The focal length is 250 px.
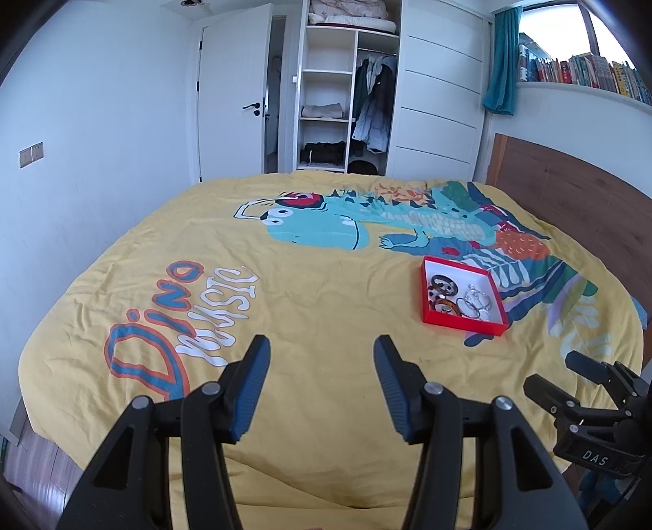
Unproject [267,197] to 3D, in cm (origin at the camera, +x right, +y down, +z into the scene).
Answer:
(-23.1, -32.4, 100.4)

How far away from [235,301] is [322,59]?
7.012 feet

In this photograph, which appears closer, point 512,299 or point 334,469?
point 334,469

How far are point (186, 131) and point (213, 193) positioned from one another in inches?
60.76

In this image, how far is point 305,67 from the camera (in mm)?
1358

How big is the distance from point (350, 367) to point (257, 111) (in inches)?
77.28

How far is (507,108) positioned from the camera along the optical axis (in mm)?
1002

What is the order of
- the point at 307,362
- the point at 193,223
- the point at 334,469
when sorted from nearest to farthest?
the point at 334,469 < the point at 307,362 < the point at 193,223

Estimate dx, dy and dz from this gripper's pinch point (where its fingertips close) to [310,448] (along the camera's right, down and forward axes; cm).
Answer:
(-1.6, 18.8, 13.6)

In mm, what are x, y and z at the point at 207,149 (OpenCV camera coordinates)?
(-1102, -1198, 1992)

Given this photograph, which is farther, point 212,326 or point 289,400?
point 212,326

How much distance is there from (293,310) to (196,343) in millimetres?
199

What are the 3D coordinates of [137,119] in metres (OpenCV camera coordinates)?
(-1.374, -1.149, 1.194)

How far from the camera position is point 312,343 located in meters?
0.422

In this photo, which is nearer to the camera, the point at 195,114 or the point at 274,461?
the point at 274,461

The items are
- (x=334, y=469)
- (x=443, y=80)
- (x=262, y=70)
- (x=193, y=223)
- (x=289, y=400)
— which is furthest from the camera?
(x=262, y=70)

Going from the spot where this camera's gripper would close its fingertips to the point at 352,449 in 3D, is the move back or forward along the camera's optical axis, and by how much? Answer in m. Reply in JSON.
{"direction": "forward", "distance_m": 0.138}

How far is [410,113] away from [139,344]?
1.863m

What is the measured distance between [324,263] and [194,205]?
0.670 metres

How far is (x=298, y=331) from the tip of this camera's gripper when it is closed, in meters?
0.322

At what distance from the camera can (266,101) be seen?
5.212 ft

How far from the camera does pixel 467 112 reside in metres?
1.329

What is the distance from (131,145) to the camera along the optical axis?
1241mm

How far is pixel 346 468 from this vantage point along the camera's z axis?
24.7 cm

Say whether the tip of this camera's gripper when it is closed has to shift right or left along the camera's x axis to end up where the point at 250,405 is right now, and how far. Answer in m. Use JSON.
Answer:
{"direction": "left", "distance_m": 0.027}

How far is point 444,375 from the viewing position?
1.210ft

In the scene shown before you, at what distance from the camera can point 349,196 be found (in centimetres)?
102.5
